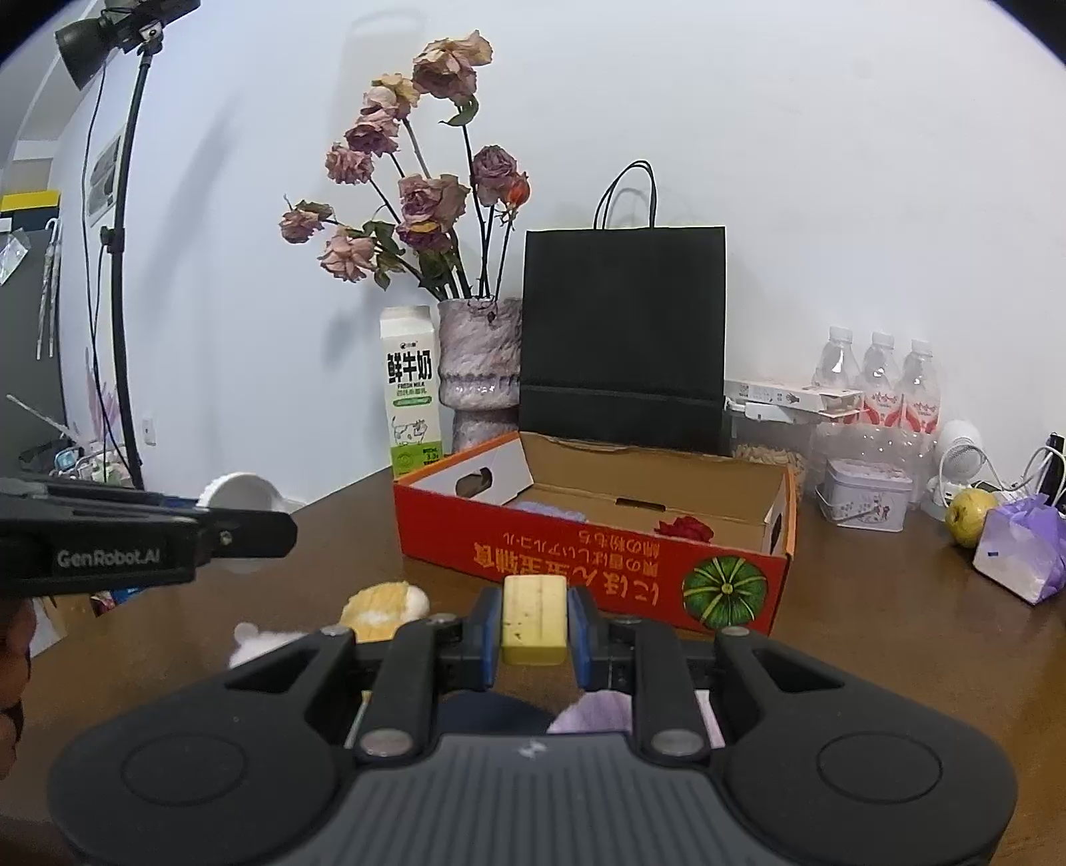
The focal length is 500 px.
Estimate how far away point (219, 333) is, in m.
0.978
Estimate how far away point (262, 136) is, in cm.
77.6
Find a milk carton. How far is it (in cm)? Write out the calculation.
Location: (408, 338)
Endpoints: (385, 392), (438, 389)
Size in pixels = √((438 - 385)² + (392 - 389)²) = 53 px
Physical size ≈ 7.1 cm
Distance = focal length · physical size / size in pixels = 500 · 7.1 / 53 = 67.0 cm
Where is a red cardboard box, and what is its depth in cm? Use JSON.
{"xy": [457, 515], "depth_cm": 39.4}
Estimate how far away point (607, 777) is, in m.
0.050
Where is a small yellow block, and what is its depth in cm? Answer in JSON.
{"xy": [534, 599], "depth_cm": 11.9}
